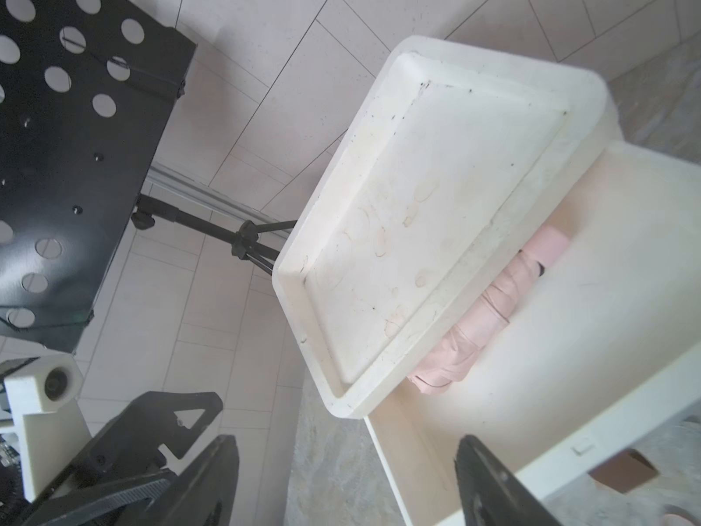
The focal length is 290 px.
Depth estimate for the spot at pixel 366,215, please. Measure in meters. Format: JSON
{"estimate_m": 0.317}
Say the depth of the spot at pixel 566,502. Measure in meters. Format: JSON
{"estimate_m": 0.305}
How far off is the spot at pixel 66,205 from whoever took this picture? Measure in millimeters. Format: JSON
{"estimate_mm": 344}
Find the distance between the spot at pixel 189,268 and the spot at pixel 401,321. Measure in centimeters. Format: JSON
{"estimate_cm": 59.2}
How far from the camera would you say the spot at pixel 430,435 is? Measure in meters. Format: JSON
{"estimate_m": 0.258}
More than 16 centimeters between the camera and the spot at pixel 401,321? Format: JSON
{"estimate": true}
